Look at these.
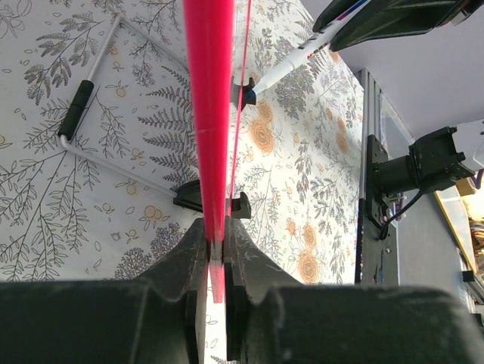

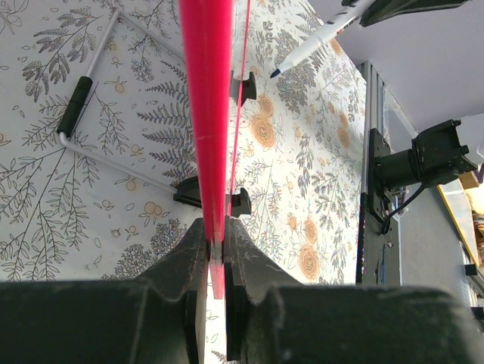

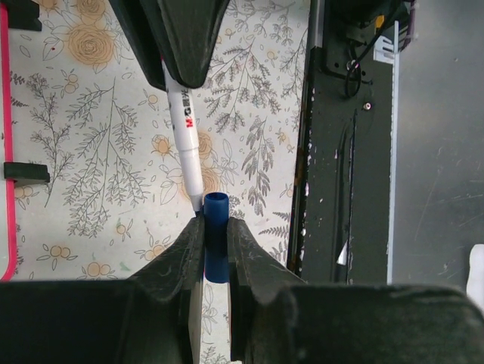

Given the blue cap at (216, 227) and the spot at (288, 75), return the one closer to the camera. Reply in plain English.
The nearer one is the blue cap at (216, 227).
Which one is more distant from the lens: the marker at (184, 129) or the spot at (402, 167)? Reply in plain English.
The spot at (402, 167).
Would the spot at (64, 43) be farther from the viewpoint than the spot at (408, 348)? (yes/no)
yes
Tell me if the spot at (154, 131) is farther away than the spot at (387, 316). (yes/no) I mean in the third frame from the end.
yes
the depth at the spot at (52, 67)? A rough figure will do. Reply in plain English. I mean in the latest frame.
About 29 centimeters from the camera.
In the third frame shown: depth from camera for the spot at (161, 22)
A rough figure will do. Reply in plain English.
It's about 11 centimeters away.
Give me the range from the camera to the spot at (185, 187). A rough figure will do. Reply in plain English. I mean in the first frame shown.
Roughly 29 centimeters.
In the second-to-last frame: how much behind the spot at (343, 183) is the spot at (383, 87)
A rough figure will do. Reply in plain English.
Depth difference is 28 centimeters.
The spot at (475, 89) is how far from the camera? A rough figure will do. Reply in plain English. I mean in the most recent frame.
Depth: 50 centimeters.
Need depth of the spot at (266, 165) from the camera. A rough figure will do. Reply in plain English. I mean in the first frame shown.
Roughly 40 centimeters from the viewpoint.
